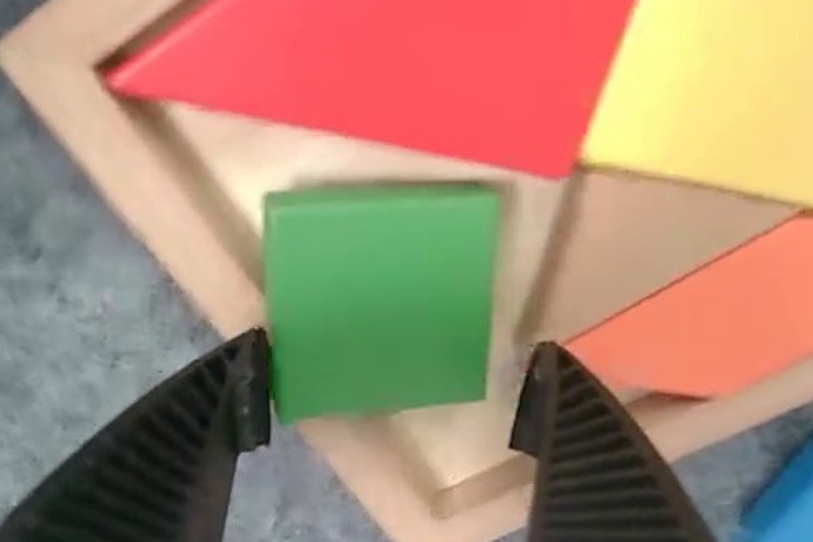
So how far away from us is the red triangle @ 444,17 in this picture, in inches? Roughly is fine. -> 4 in or so.
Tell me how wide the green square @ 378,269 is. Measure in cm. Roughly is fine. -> The green square @ 378,269: about 4 cm.
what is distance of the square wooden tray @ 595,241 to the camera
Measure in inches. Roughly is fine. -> Looks like 5 in.
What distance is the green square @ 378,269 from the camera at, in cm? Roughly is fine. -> Approximately 12 cm.
